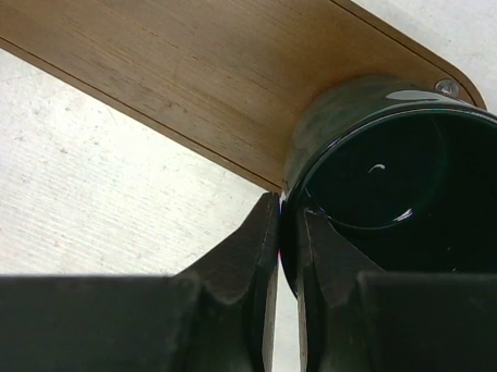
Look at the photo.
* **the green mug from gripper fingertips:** 4 inches
